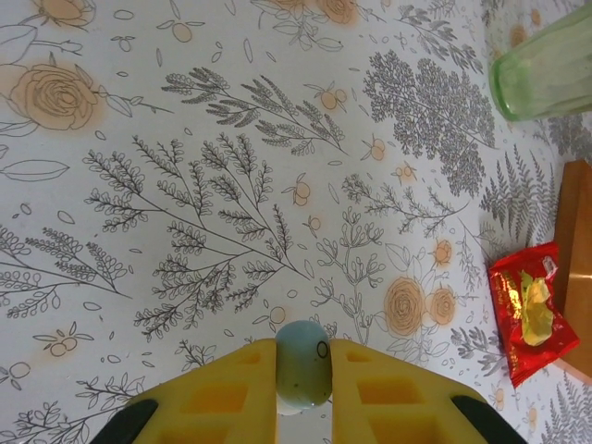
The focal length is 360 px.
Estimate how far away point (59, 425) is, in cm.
13.6
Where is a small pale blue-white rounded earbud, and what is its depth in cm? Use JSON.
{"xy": [302, 374], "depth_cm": 8.8}
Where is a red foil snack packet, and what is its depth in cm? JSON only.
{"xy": [524, 310], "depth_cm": 29.3}
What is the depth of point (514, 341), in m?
0.290
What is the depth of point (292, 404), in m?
0.090
